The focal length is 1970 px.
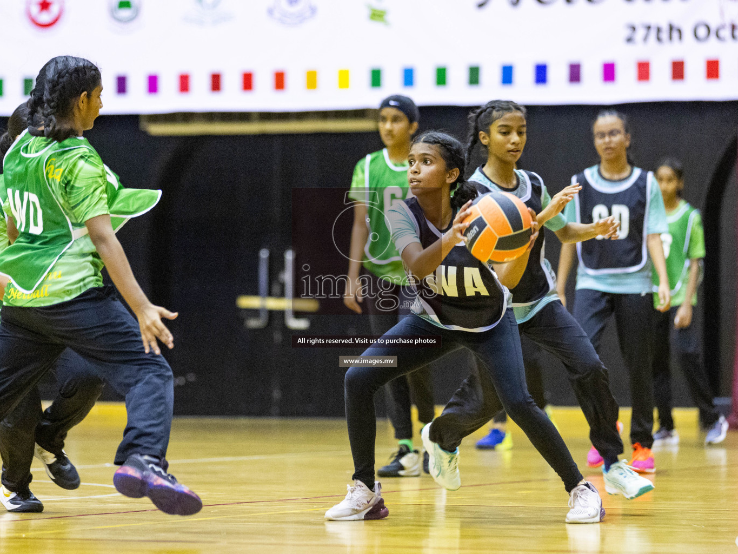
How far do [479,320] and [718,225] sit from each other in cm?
1015

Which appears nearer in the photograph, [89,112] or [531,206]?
[89,112]

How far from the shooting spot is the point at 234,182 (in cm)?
1855

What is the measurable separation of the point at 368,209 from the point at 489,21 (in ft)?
13.3

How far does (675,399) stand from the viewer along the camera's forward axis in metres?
16.9

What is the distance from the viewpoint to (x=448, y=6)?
14.8 metres

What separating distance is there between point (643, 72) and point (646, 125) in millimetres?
2489

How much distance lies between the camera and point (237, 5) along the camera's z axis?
50.2ft

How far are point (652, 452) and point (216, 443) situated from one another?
10.6ft

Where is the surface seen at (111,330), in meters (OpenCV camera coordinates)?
(-0.83, 0.17, 6.36)

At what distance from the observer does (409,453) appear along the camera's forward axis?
1042cm

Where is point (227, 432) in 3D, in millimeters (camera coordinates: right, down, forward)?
(-1150, 1263, 16045)

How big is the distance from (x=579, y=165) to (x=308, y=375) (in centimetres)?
329

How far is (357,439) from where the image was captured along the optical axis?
7.18m

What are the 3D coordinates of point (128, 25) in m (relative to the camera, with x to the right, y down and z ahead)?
(-1.87, -1.95, 15.32)

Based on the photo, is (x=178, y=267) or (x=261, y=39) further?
(x=178, y=267)

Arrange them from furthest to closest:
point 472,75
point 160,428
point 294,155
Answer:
point 294,155 > point 472,75 > point 160,428

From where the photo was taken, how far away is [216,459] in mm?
11929

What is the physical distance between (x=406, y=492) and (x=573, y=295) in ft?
27.5

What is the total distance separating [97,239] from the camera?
246 inches

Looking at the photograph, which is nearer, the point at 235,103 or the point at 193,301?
the point at 235,103

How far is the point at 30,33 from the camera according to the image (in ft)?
50.6

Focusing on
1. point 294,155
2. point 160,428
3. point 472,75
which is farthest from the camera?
point 294,155
